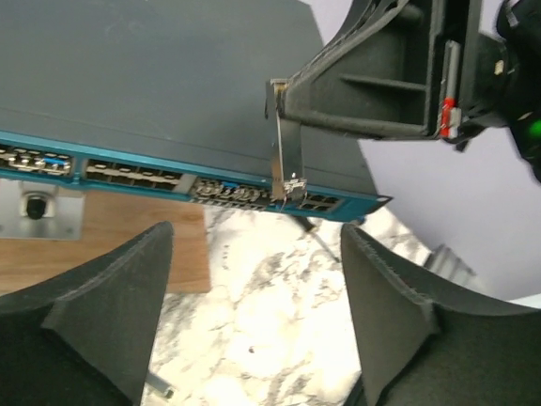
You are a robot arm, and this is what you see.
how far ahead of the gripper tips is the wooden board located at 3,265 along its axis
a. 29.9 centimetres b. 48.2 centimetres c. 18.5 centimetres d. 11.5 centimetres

d

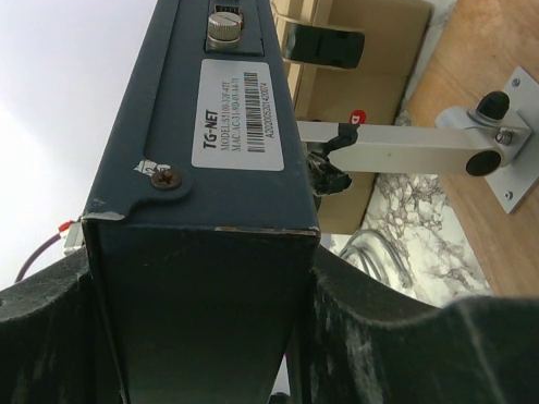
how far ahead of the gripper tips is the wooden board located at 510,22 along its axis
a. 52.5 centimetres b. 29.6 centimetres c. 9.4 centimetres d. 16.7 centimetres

b

